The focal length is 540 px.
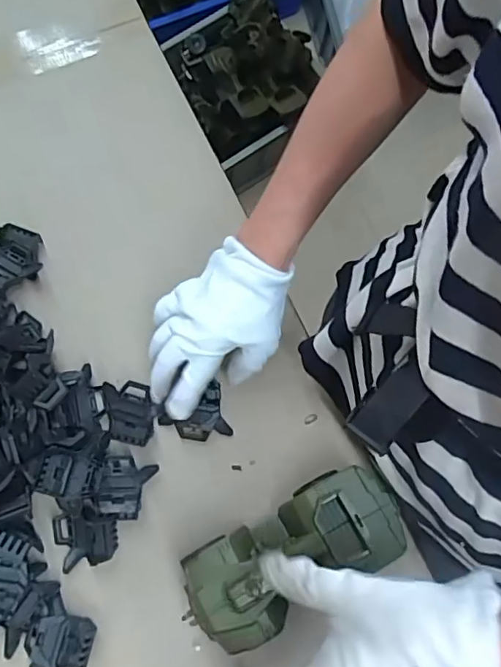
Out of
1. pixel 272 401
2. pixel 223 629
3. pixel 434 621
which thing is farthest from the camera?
pixel 272 401

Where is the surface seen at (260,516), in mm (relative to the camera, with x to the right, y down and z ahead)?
(8, 167, 486)

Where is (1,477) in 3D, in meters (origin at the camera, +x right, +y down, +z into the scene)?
(-0.201, 0.116, 0.416)

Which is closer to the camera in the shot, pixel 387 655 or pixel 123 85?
pixel 387 655

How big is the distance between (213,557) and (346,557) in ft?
0.360

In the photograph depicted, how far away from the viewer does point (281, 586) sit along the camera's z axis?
0.353 metres

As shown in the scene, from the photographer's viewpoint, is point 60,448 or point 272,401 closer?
point 60,448

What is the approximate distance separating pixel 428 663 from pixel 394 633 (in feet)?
0.073

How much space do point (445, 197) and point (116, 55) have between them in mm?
456

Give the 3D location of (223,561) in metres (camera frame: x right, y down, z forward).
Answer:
(-0.022, 0.178, 0.414)

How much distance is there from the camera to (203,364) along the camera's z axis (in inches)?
17.87

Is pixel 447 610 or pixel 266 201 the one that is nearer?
pixel 447 610

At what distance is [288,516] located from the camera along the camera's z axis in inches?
17.91

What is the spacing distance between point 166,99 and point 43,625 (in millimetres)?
547

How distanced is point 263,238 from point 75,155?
0.279 m

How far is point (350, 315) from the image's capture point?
41.3 cm

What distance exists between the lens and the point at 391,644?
313 millimetres

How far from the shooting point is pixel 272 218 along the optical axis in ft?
1.410

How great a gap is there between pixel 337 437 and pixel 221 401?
0.113m

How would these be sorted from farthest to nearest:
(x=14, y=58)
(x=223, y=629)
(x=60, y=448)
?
(x=14, y=58) > (x=60, y=448) > (x=223, y=629)

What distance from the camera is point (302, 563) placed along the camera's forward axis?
35.6 centimetres

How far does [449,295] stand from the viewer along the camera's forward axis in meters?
0.270

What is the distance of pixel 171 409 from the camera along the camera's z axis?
0.467m
